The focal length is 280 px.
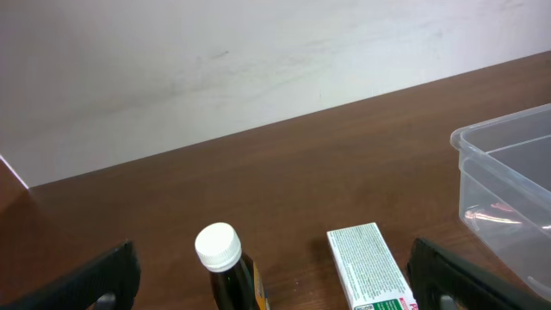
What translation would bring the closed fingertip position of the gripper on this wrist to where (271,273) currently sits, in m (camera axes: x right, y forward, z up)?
(-0.004, 0.203, -0.092)

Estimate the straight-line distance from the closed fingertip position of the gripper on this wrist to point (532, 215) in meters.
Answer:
0.21

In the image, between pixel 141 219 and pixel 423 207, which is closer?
pixel 423 207

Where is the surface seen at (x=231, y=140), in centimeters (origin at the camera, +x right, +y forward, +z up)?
(-10.0, 62.0, 3.4)

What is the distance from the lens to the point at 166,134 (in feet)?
2.09

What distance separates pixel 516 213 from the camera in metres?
0.22

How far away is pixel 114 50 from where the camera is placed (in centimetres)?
54.5

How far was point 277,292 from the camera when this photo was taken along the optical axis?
27.7 cm

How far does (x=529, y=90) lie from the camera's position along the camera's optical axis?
1.637ft

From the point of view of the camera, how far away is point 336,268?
0.867ft

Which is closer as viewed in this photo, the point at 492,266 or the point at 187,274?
the point at 492,266

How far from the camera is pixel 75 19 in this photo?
0.52 metres

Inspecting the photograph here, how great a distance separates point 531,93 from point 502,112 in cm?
9.0

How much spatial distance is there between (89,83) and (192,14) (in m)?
0.26

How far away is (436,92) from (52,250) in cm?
75.5

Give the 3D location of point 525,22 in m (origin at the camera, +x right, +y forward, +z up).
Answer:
(0.535, 0.595, 0.286)

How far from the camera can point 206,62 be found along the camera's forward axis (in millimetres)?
571

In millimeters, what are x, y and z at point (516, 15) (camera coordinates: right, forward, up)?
(506, 585, 298)

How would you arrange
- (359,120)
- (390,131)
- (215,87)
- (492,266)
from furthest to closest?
(215,87) > (359,120) > (390,131) > (492,266)

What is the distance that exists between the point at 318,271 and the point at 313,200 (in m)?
0.11

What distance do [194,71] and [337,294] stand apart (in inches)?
19.51

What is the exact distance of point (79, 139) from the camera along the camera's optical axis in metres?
0.62

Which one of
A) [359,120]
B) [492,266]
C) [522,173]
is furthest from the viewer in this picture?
[359,120]

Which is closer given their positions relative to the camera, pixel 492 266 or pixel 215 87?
pixel 492 266

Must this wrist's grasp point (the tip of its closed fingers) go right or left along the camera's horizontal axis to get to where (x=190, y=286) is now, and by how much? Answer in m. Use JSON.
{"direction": "left", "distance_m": 0.094}

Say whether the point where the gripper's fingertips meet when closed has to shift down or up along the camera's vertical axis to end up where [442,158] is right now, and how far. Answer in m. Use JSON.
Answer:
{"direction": "up", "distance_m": 0.030}

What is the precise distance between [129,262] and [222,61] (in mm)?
540
